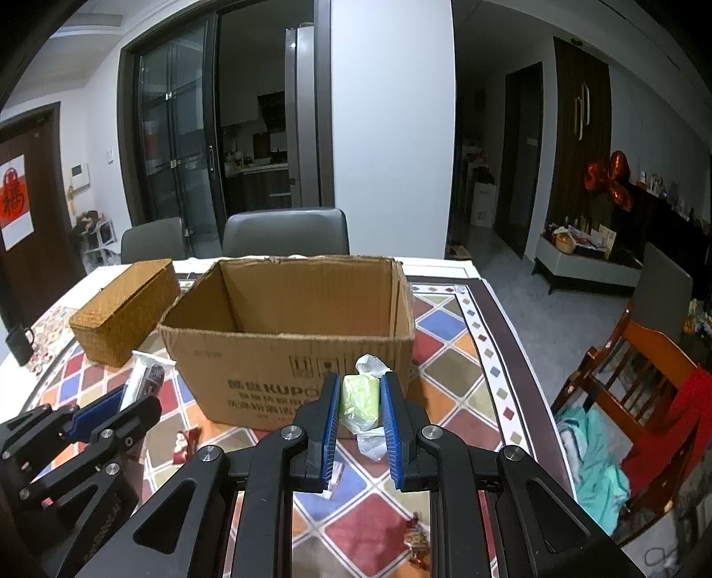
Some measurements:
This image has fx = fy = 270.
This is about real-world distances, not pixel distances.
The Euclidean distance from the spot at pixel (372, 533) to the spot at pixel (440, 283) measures 48.0 cm.
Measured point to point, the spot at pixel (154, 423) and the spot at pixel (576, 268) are 248.1 cm apart.
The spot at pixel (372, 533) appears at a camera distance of 18.9 cm.
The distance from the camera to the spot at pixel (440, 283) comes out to 56.3 cm.
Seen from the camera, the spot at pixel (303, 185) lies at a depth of 147.8 cm.
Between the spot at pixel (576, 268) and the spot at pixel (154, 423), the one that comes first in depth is the spot at pixel (154, 423).
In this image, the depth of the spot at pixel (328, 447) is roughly 7.1 cm.
